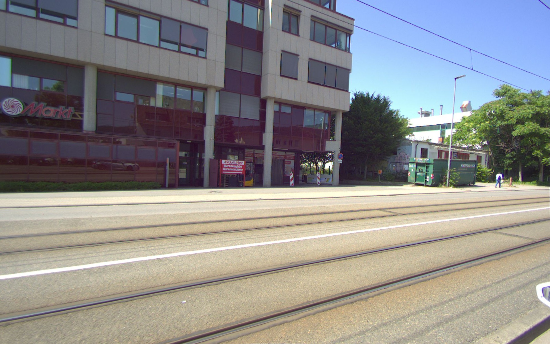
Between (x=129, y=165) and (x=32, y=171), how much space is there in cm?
456

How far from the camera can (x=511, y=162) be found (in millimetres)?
39302

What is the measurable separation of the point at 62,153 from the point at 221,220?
14088 mm

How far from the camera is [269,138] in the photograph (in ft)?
76.4

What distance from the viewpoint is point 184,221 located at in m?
6.34

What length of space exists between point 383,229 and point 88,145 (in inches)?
659

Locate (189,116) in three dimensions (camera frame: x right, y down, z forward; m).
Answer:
(-6.47, -4.10, 20.84)

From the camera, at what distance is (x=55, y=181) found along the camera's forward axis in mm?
15239

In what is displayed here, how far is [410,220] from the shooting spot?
7312mm

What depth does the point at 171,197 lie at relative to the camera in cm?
1141

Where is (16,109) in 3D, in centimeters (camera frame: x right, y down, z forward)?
(-1434, -343, 1550)

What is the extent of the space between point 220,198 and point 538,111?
4241 centimetres

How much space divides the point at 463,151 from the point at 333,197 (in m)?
32.7

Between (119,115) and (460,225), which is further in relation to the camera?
(119,115)

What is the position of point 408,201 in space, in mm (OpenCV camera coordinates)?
(5179, 1046, 11117)

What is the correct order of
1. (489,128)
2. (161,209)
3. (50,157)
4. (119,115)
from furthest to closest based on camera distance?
(489,128) → (119,115) → (50,157) → (161,209)

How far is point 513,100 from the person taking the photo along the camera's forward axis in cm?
3754

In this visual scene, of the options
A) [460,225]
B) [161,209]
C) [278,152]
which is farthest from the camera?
[278,152]

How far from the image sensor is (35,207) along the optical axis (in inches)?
337

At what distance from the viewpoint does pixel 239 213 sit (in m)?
7.34

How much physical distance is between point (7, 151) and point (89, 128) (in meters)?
3.94

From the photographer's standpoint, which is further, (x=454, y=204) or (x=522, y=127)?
(x=522, y=127)

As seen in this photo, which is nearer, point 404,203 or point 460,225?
point 460,225
